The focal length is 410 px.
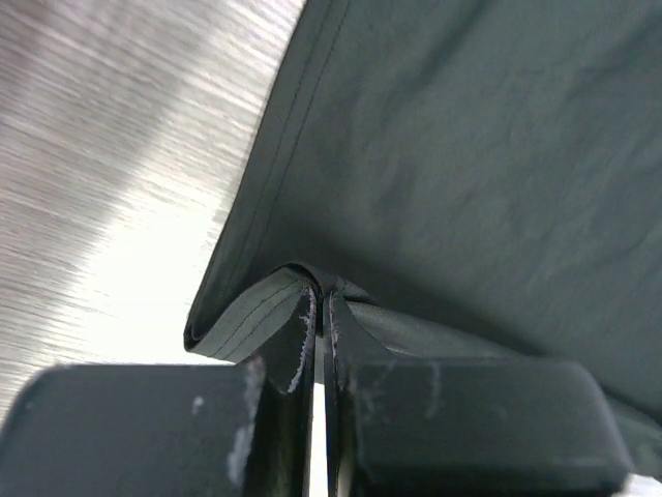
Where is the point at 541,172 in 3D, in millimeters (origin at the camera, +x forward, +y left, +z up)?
(225, -117, 44)

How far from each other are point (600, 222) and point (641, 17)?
112 millimetres

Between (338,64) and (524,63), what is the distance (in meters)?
0.088

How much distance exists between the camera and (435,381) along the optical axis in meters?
0.034

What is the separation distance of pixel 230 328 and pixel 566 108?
0.676 ft

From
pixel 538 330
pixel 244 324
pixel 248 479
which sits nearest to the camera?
pixel 248 479

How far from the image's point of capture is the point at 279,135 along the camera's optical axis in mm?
178

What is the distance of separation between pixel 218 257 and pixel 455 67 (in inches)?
5.51

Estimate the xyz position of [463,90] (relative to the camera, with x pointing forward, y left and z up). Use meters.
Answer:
(0.189, -0.062, 0.075)

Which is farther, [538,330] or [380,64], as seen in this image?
[538,330]

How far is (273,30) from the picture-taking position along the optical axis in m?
0.158

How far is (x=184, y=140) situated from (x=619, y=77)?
211 mm

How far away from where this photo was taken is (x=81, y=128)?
15.7 centimetres

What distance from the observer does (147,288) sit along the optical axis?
0.192m

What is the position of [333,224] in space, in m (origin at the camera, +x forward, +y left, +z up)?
(0.207, -0.001, 0.014)

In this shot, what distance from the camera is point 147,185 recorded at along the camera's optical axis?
0.564 ft

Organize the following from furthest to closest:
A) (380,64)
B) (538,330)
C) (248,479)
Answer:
1. (538,330)
2. (380,64)
3. (248,479)

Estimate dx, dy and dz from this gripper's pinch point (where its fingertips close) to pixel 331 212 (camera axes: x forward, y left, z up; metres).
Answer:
(0.055, -0.003, 0.037)

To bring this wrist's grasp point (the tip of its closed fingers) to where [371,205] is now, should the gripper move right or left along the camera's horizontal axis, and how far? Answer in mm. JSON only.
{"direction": "right", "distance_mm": 24}

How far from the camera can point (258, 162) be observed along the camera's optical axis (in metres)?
0.180

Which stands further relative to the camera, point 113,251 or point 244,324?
point 244,324

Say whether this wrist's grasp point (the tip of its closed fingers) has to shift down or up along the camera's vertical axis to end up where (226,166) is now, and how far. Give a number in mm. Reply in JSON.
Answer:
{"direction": "up", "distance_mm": 55}

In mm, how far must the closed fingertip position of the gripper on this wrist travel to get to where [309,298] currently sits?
11

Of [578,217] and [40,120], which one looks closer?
[40,120]

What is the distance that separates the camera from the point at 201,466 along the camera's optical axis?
29 mm

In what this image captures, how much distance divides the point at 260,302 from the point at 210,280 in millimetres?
29

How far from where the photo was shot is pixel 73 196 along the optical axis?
0.167 metres
